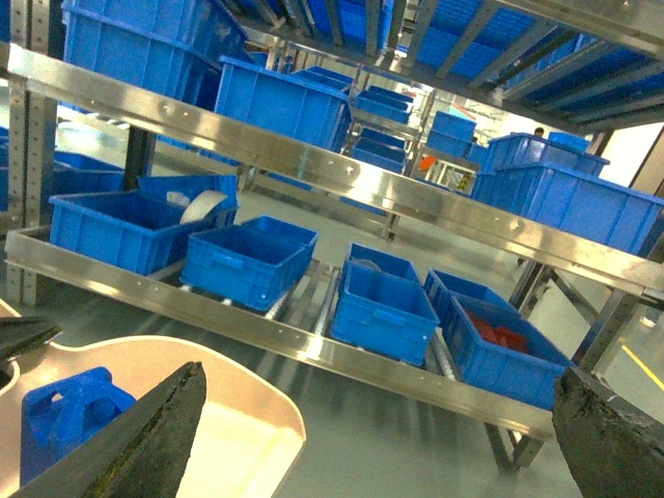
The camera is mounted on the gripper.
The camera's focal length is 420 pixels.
The estimated distance from the shelf seen at (x=312, y=343) to pixel (x=184, y=79) is 88 centimeters.
The shelf seen at (x=312, y=343) has a depth from the camera of 129 centimeters.
The camera is separated from pixel (x=414, y=350) by 133 centimeters.
Comparing how far pixel (x=623, y=324) and pixel (x=113, y=449) are from the camera, the nearer is pixel (x=113, y=449).
The camera depth at pixel (x=272, y=116) is 122 centimeters.
From the lens, pixel (x=184, y=79) is about 123 centimeters away.
